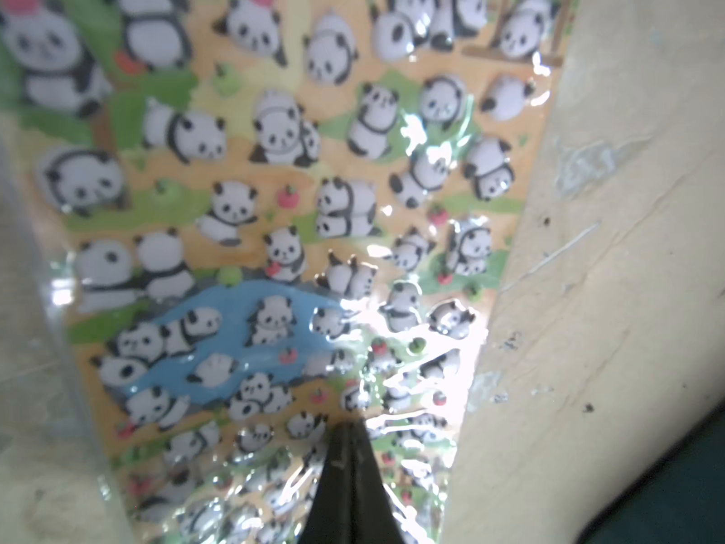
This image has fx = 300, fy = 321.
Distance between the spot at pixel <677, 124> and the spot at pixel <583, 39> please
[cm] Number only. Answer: 4.1
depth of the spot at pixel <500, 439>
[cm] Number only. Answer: 12.4
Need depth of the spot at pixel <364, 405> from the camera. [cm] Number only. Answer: 9.1
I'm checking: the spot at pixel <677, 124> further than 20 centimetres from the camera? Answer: no
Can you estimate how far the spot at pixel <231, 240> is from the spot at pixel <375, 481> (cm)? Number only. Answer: 6.0
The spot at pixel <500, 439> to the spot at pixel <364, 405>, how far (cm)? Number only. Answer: 6.9
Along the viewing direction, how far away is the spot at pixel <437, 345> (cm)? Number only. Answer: 9.0
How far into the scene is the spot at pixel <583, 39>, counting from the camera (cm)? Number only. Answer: 6.7
